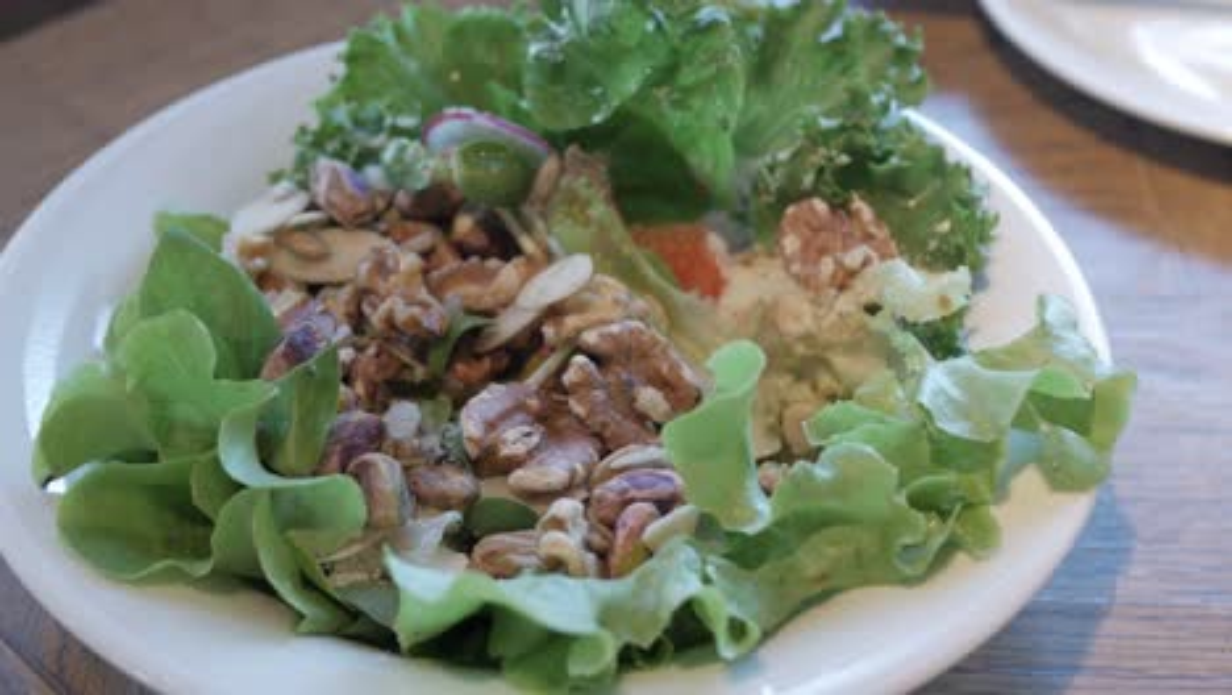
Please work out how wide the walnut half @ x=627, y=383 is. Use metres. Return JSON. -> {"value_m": 0.028}
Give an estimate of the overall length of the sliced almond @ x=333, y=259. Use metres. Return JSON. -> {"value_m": 0.028}
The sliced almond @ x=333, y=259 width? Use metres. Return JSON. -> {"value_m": 0.013}
